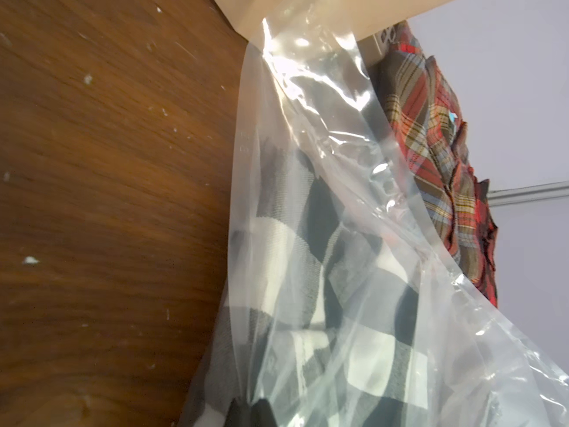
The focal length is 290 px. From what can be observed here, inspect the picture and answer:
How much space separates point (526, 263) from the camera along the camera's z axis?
789 millimetres

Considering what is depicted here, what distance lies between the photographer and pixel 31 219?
90 millimetres

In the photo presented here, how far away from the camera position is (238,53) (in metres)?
0.182

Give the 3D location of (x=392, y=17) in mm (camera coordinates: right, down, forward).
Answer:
(61, -106, 188)

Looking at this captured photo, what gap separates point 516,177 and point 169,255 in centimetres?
90.0

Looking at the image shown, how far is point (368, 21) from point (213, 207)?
14.0 centimetres

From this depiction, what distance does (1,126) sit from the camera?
0.286 ft

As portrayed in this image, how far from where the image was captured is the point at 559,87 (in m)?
0.667

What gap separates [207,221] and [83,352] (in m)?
0.076

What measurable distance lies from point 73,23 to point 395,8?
16.4 centimetres

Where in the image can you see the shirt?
(348, 316)

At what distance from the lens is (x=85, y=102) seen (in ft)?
0.356

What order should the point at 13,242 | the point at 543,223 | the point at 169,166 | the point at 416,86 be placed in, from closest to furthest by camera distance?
the point at 13,242
the point at 169,166
the point at 416,86
the point at 543,223

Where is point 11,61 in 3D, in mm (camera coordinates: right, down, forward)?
(-94, -49, 92)

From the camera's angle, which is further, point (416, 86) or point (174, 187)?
point (416, 86)

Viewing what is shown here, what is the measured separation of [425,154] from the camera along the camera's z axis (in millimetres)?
339

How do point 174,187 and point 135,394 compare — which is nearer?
point 135,394

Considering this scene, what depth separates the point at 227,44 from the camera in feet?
0.575
